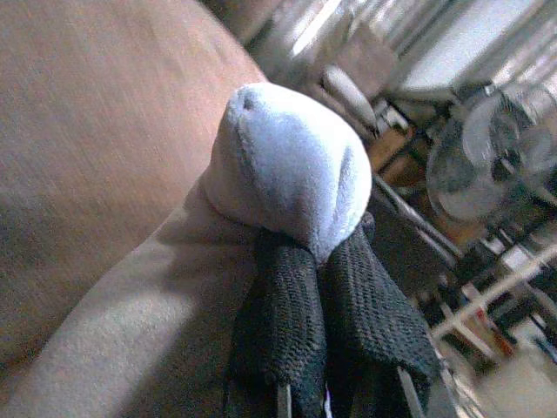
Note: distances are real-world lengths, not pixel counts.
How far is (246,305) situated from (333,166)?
0.112 ft

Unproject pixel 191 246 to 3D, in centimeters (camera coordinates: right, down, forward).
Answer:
(-2.7, 1.1, 10.1)

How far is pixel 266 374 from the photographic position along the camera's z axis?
0.176 feet

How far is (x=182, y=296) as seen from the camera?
0.090 metres

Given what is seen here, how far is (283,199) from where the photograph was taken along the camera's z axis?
7.5 centimetres

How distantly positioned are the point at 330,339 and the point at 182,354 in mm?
38

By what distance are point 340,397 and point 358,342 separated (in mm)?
13

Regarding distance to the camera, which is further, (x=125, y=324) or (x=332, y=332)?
(x=125, y=324)

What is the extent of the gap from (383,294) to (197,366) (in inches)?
1.82

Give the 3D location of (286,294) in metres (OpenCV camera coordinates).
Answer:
(0.000, 0.015, 0.063)

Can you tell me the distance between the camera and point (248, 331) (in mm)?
62

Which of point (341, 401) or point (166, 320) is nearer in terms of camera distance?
point (341, 401)

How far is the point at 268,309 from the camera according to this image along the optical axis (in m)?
0.061

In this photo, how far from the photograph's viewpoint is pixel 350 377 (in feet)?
0.190

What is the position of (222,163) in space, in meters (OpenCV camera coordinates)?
(-0.015, -0.011, 0.085)

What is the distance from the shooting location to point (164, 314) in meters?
0.086

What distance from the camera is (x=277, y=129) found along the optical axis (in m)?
0.077

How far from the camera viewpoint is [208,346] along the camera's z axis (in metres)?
0.083

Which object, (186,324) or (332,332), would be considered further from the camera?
(186,324)

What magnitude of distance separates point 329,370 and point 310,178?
37mm

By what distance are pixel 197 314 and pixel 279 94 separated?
5.7 cm
